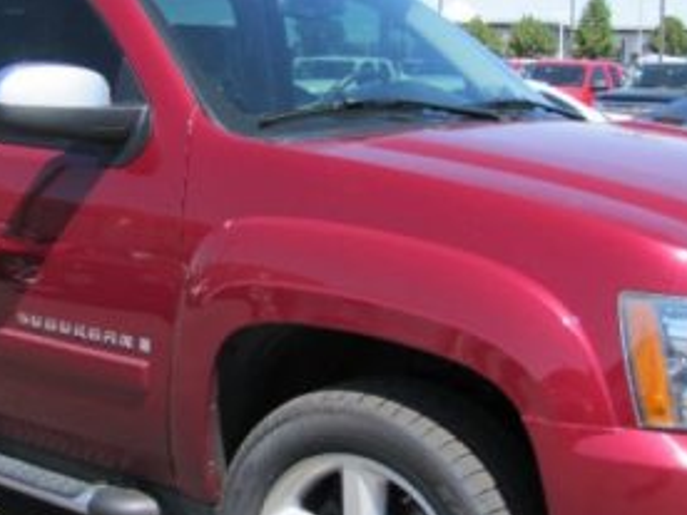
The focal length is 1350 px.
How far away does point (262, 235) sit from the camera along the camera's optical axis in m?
3.18

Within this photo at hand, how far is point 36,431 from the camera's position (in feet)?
12.5

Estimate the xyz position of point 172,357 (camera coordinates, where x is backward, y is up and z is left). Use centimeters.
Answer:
(-336, -25, 43)

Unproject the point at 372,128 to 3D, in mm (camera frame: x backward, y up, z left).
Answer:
(-3537, 339, -74)

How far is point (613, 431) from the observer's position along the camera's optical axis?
107 inches

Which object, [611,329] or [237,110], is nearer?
[611,329]

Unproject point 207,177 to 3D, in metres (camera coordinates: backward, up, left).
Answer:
(-3.33, 0.20, 0.34)

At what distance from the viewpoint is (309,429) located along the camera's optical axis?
10.2ft

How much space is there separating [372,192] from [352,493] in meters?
0.69

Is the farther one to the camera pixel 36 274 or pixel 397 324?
pixel 36 274

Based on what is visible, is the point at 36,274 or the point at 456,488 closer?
the point at 456,488

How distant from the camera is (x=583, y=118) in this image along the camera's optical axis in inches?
169

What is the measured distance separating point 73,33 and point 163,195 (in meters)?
0.70

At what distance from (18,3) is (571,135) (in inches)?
65.3

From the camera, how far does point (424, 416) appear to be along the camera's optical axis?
3.01 meters

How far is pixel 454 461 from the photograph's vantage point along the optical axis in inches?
115

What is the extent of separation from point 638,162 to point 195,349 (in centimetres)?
119

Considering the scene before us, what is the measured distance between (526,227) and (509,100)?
1.41 metres

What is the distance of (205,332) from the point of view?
3268mm

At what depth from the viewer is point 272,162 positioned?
10.7ft

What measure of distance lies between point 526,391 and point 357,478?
521mm
